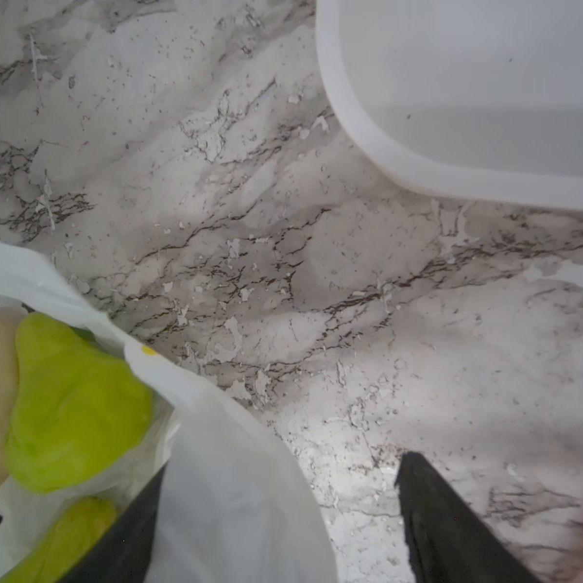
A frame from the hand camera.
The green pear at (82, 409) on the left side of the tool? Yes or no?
yes

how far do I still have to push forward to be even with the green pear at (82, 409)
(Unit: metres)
0.043

